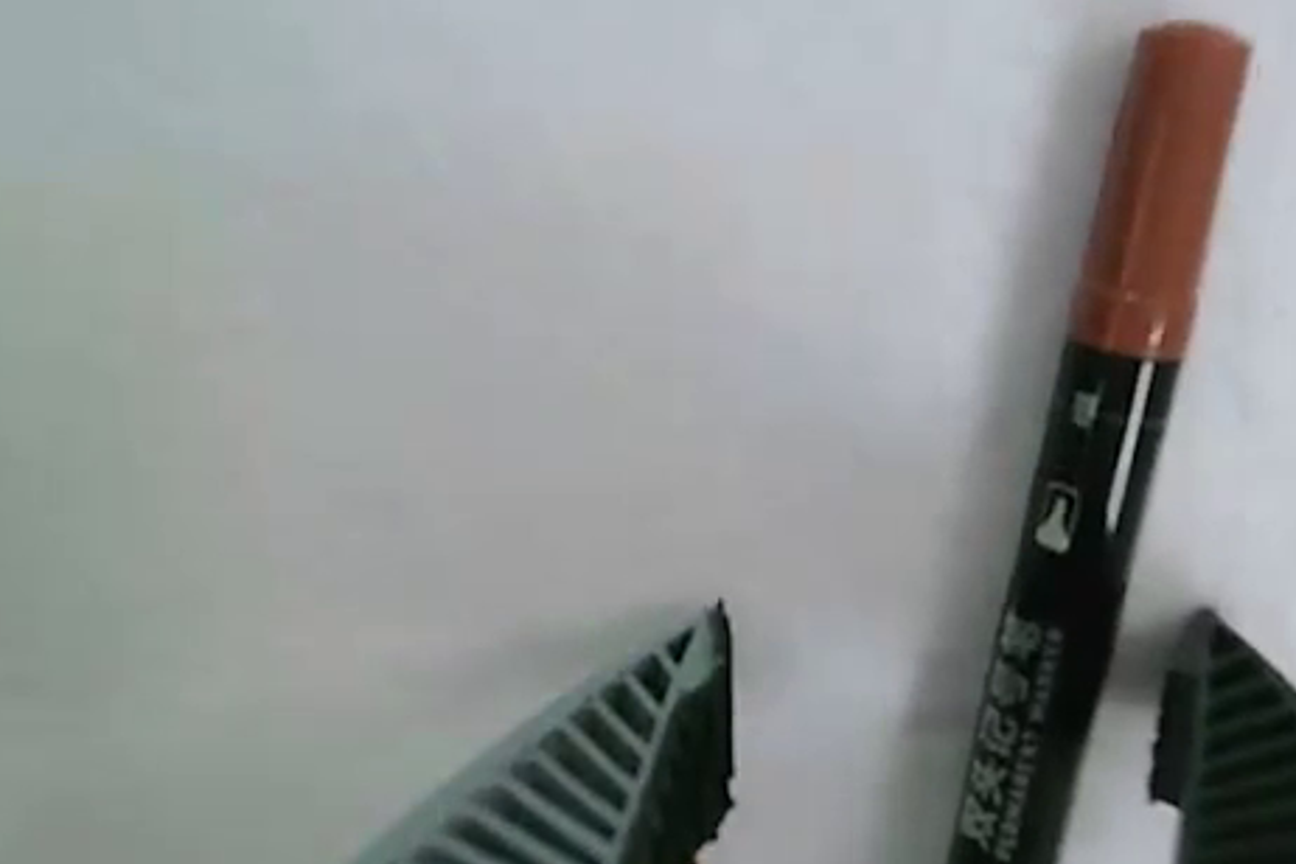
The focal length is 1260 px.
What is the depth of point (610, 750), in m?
0.11
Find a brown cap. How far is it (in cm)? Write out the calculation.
Pixel: (1185, 85)
Opposite edges: (1123, 351), (1201, 24)
Size in the image = √((1201 − 1123)² + (351 − 24)²) = 336 px
True size ≈ 2.9 cm
Depth = focal length × true size ÷ size in the image = 1260 × 2.9 ÷ 336 = 10.9 cm
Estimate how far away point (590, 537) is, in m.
0.13
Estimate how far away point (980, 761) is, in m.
0.13
